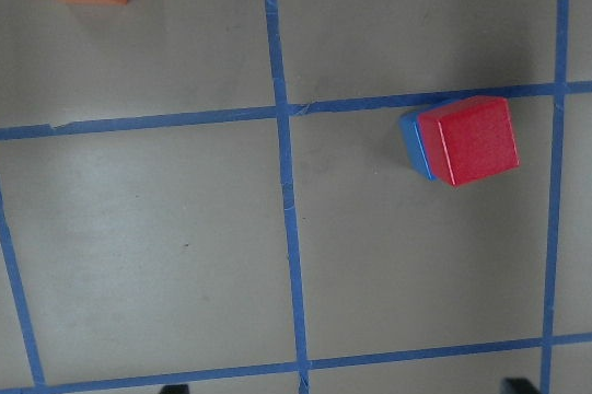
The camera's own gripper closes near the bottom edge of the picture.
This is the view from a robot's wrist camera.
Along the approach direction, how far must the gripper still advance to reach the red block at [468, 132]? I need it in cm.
19.2 cm
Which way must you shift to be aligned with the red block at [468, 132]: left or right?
Right
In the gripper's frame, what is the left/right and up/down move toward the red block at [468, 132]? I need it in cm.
Right 9.8 cm, then up 8.8 cm
